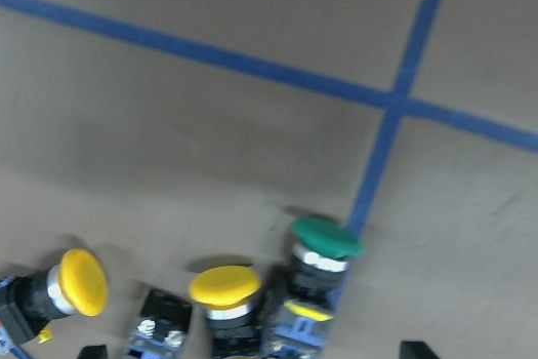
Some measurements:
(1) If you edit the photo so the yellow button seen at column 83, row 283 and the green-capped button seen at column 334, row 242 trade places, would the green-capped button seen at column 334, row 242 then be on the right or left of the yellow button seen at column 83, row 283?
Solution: left
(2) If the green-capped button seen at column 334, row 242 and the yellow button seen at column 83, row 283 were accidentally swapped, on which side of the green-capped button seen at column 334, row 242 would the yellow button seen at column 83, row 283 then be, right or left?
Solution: right
